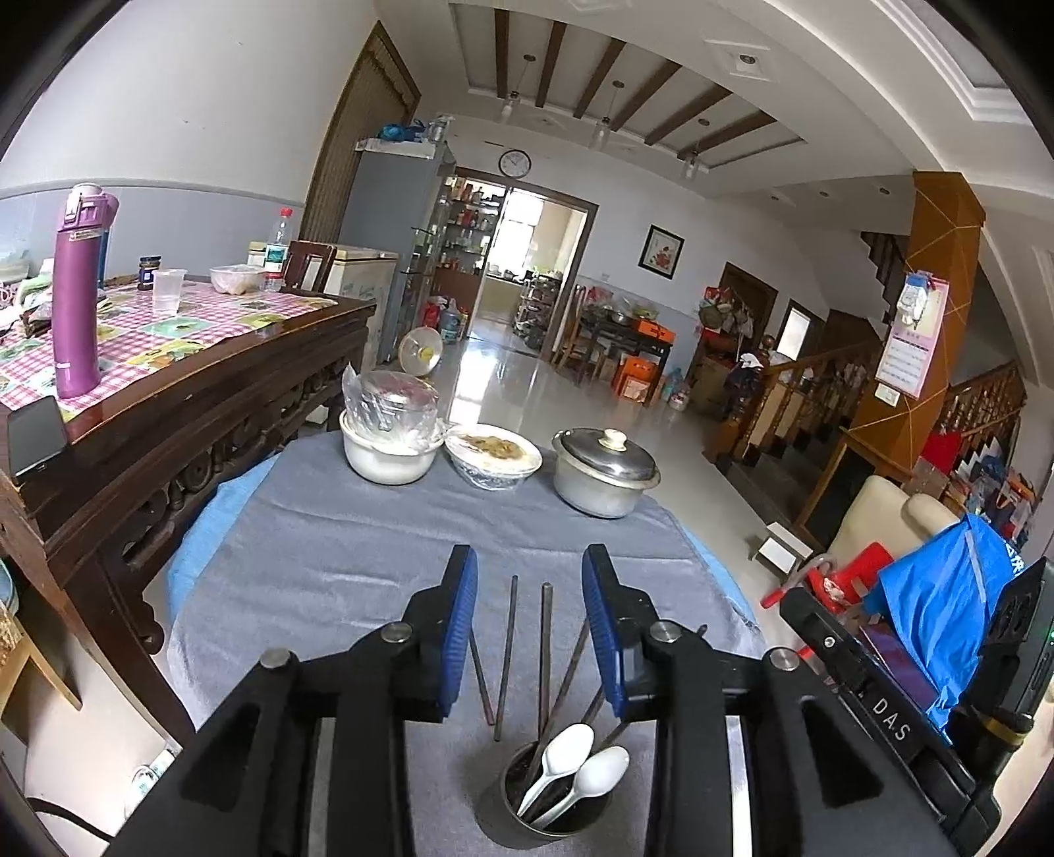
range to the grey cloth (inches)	17.9
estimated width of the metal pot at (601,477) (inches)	7.8
